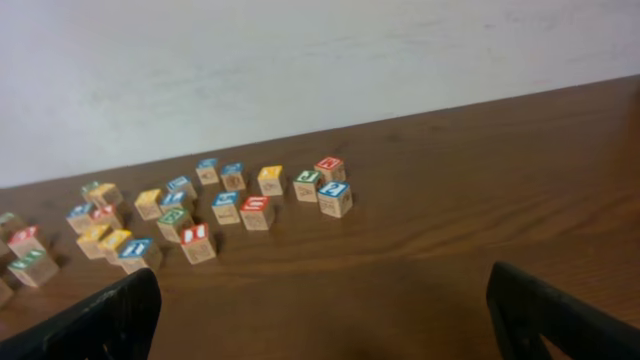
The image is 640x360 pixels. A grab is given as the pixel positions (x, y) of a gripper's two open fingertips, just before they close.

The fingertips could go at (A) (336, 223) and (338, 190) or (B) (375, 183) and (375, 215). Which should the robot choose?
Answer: A

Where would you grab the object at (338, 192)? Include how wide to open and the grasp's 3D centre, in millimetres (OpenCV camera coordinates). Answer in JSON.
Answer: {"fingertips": [[309, 217], [363, 193]], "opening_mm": 76, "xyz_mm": [25, 32, 396]}

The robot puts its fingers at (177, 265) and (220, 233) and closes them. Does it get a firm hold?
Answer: Yes

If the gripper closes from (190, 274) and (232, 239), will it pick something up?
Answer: No

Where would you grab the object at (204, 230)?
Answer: [[179, 257], [225, 241]]

